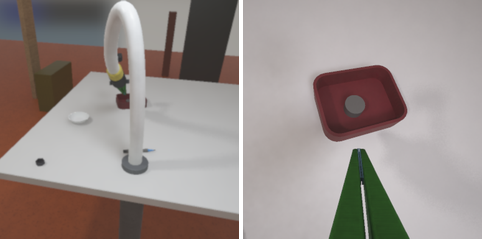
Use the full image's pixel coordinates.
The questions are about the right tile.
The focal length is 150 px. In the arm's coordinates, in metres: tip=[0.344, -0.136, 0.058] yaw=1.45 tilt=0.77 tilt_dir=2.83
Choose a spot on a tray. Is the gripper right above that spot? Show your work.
Tray: at (363, 86)
Spot straight below the gripper: (345, 158)
Offset right in the image ≈ 0.036 m
Offset up in the image ≈ 0.144 m
Image right, in the arm's axes = (cos(yaw), sin(yaw)) = (cos(1.45), sin(1.45)) = (0.121, 0.993)
Image up, in the arm's axes = (-sin(yaw), cos(yaw)) = (-0.993, 0.121)
Move = offset right × image right + offset up × image up = 0.036 × (0.121, 0.993) + 0.144 × (-0.993, 0.121) = (-0.139, 0.053) m
Goal = tip + move = (0.344, -0.136) + (-0.139, 0.053) = (0.205, -0.083) m
Distance to move = √((-0.139)² + 0.053²) = 0.149 m
Lined up (within 0.02 m)? 0.149 ≥ 0.02, so no
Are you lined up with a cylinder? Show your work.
Cylinder: at (354, 106)
Spot straight below the gripper: (345, 158)
Offset right in the image ≈ 0.010 m
Offset up in the image ≈ 0.088 m
Image right, in the arm's axes = (cos(yaw), sin(yaw)) = (cos(1.45), sin(1.45)) = (0.121, 0.993)
Image up, in the arm's axes = (-sin(yaw), cos(yaw)) = (-0.993, 0.121)
Move = offset right × image right + offset up × image up = 0.010 × (0.121, 0.993) + 0.088 × (-0.993, 0.121) = (-0.086, 0.021) m
Goal = tip + move = (0.344, -0.136) + (-0.086, 0.021) = (0.258, -0.115) m
Distance to move = √((-0.086)² + 0.021²) = 0.089 m
Lined up (within 0.02 m)? 0.089 ≥ 0.02, so no
